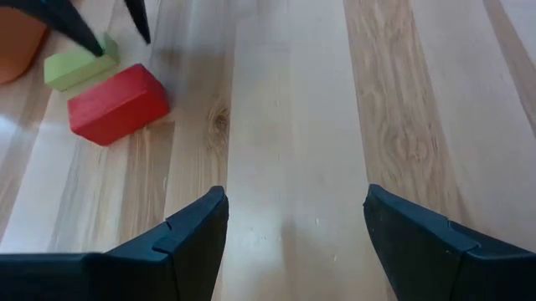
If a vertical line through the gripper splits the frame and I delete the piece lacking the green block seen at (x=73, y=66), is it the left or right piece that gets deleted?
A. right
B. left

A

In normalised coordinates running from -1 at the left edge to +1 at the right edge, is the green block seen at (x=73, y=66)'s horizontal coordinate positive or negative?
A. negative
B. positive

A

